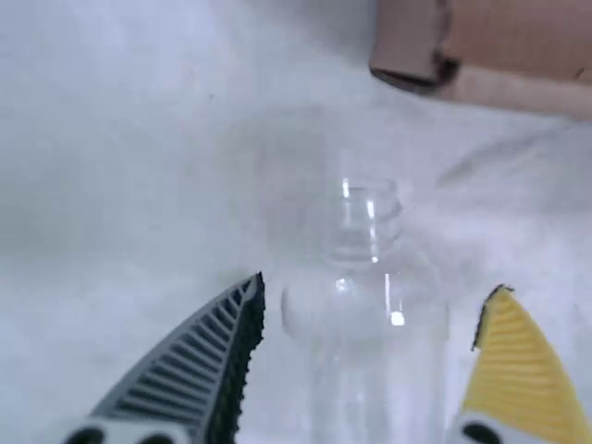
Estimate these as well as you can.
From where the picture was taken, the uncapped bottle near (x=370, y=222) is about 0.123 metres away.
Between the surface at (x=31, y=346) and the surface at (x=454, y=144), the greater distance from the camera belongs to the surface at (x=31, y=346).
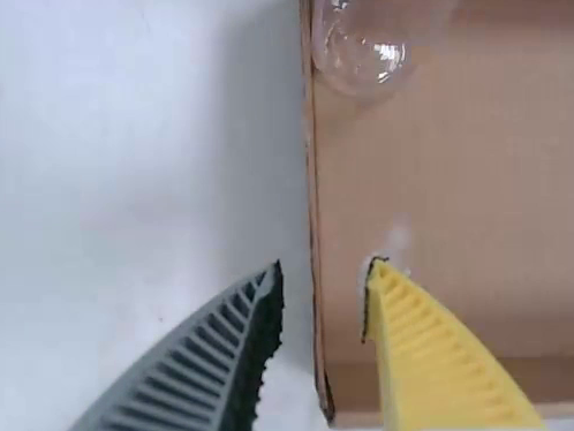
From where the picture was taken, the surface at (x=238, y=386) is about 0.095 metres away.
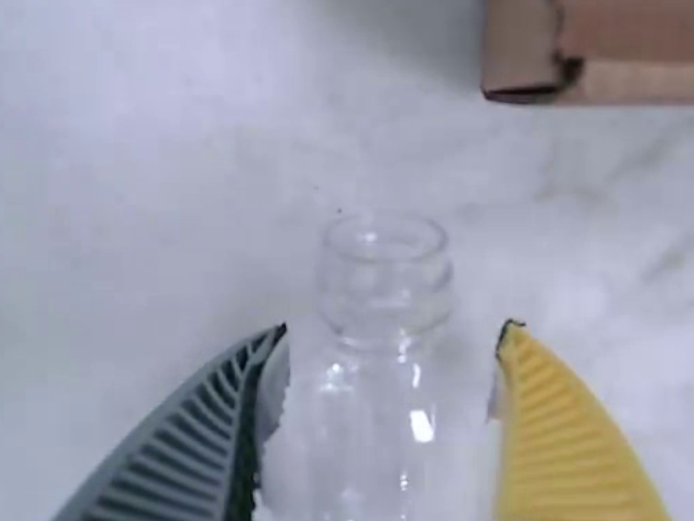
From where the picture was taken, the surface at (x=652, y=381) is about 0.135 metres away.
